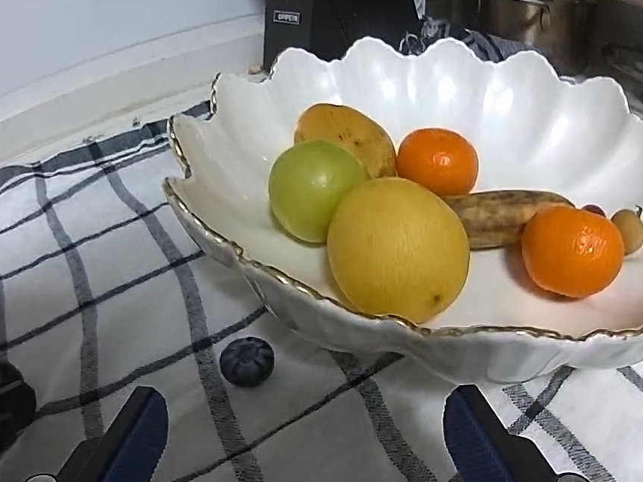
the glossy bowl vs the yellow fruit at pixel (395,244), which is further away

glossy bowl

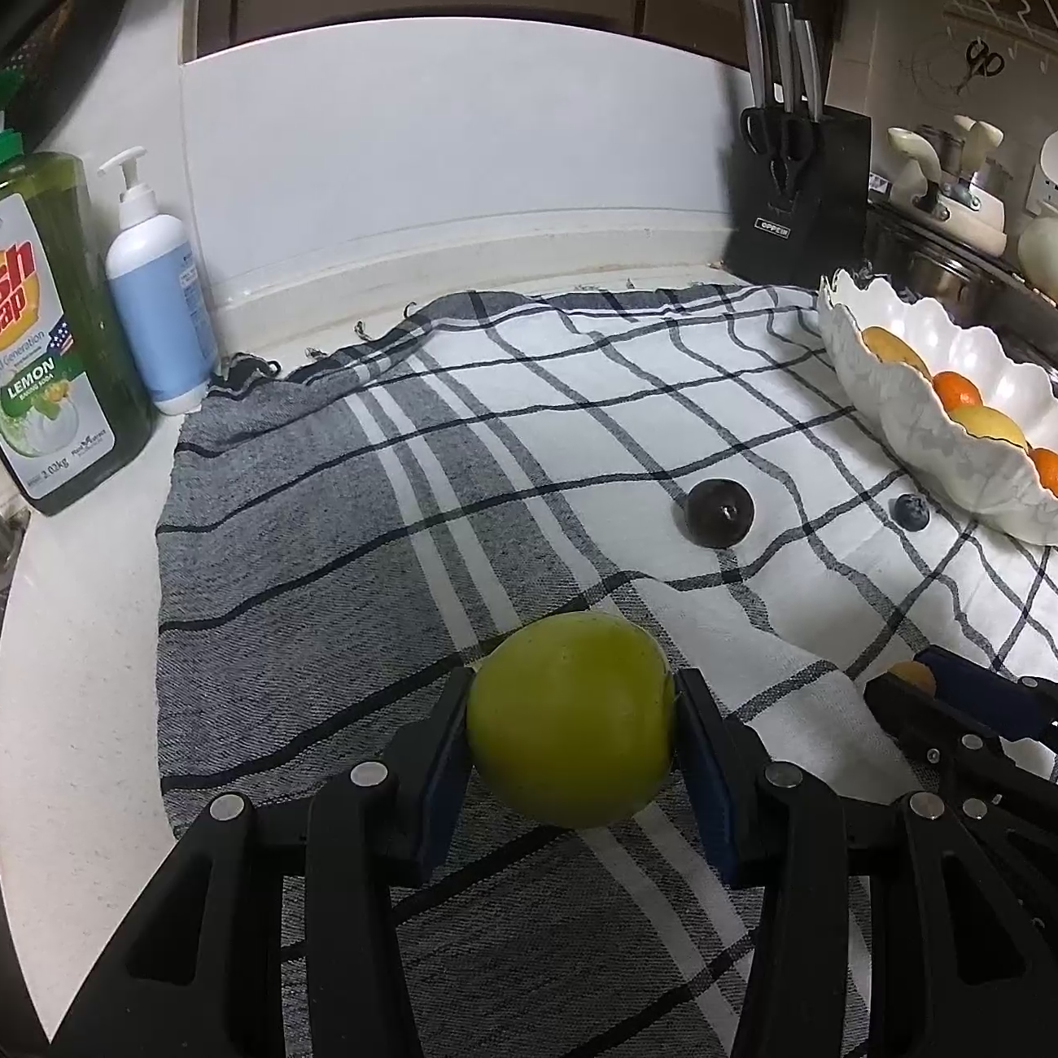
the white scalloped bowl vs the black knife block, which is further away

black knife block

